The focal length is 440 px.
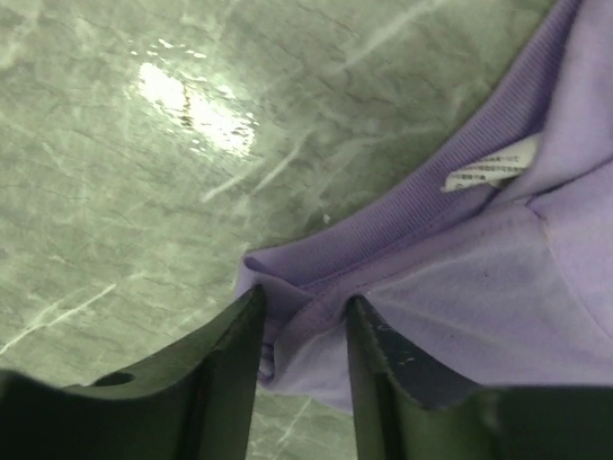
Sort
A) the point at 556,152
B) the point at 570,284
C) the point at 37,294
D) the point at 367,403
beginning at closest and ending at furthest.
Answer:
the point at 367,403 → the point at 556,152 → the point at 570,284 → the point at 37,294

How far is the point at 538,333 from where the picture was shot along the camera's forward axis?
0.147m

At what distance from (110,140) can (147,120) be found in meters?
0.014

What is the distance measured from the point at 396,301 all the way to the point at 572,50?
0.086 m

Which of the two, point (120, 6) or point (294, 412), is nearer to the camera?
point (120, 6)

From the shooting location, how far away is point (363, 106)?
126mm

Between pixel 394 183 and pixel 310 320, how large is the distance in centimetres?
5.3

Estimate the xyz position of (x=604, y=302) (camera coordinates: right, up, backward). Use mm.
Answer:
(98, -24, -139)

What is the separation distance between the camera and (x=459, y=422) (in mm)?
38

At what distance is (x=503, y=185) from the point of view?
127 millimetres

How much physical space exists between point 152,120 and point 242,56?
0.108 feet

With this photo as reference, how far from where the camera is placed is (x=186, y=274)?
0.154m

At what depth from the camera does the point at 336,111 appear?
127mm

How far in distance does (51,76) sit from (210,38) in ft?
0.157

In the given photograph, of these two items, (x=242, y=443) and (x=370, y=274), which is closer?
(x=242, y=443)

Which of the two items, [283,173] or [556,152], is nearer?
[556,152]

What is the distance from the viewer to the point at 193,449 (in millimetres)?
70

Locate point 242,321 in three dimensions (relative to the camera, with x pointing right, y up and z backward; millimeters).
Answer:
(-16, -23, -112)

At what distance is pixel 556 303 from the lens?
140mm

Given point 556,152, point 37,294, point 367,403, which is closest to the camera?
point 367,403

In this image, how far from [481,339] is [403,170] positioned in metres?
0.068

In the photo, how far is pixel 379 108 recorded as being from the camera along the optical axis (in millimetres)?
126

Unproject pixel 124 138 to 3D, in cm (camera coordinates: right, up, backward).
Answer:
(-5.5, 2.8, -13.5)
